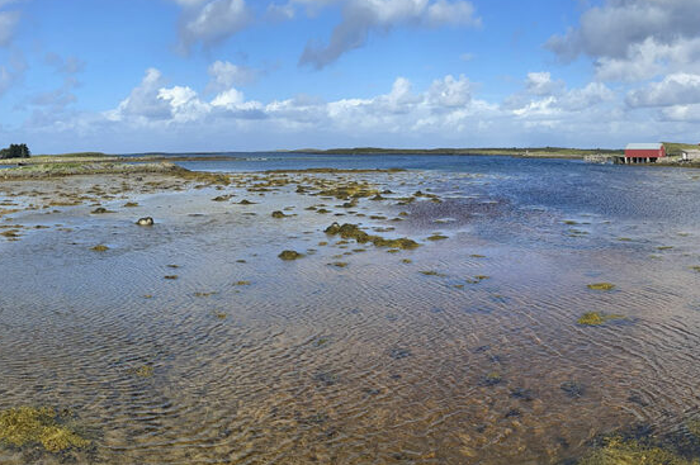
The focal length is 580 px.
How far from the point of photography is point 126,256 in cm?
2372

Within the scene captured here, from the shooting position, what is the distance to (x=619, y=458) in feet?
29.7

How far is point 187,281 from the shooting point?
1940 cm

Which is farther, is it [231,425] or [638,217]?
[638,217]

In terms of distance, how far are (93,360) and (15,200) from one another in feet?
143

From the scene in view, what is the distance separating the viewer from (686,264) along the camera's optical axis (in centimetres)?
2405

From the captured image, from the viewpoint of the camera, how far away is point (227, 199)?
166ft

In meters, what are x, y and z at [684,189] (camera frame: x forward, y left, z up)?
(63.77, -32.59, 4.53)

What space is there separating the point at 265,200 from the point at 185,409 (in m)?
41.1

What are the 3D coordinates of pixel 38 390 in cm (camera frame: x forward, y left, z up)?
(1020, 576, -295)

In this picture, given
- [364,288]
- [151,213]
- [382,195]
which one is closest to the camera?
[364,288]

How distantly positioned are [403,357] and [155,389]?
17.4 ft

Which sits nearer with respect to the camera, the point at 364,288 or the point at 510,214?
the point at 364,288

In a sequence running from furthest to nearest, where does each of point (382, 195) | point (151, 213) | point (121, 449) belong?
point (382, 195), point (151, 213), point (121, 449)

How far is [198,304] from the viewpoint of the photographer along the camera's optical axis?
1662 cm

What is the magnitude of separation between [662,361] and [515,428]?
16.3 ft

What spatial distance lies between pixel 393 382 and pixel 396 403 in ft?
3.14

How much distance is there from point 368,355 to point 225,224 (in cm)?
2273

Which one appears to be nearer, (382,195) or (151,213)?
(151,213)

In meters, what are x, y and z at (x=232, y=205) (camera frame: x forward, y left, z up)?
(45.26, 9.43, 2.10)

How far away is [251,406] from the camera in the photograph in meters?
10.3

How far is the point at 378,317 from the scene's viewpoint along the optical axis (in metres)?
16.0

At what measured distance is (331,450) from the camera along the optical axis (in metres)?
8.98
